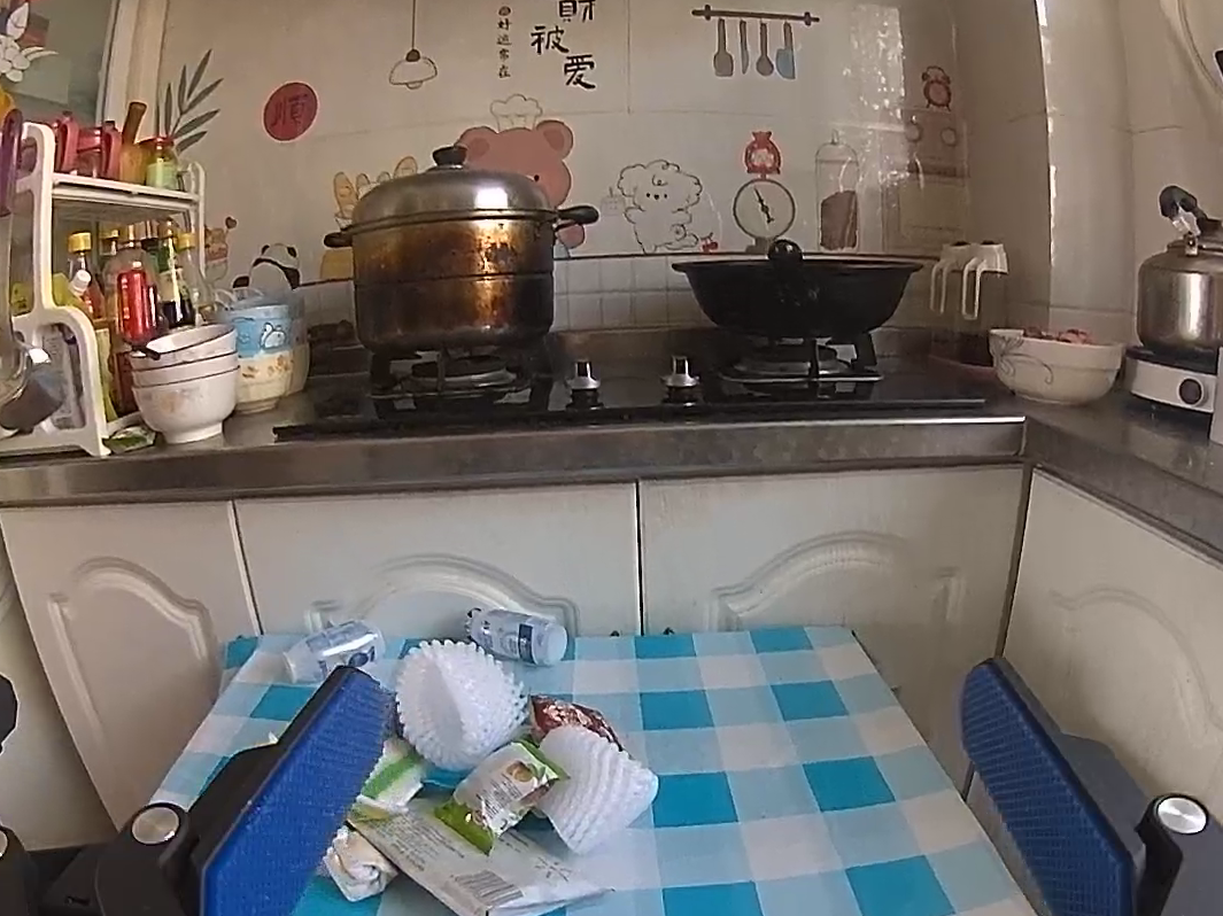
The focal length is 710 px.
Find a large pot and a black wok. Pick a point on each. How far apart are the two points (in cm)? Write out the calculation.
Large pot: at (454, 248), depth: about 72.0 cm
Black wok: at (786, 294), depth: about 77.3 cm
Difference across the image: about 36.9 cm
Depth difference = 77.3 - 72.0 = 5.3 cm
Straight-line distance = sqrt(difference across the image^2 + depth difference^2) = sqrt(36.9^2 + 5.3^2) = 37.3 cm
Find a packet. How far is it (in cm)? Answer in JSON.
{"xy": [498, 792], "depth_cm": 37.9}
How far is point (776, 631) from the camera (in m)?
0.692
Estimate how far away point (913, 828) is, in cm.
41.5
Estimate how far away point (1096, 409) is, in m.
0.700
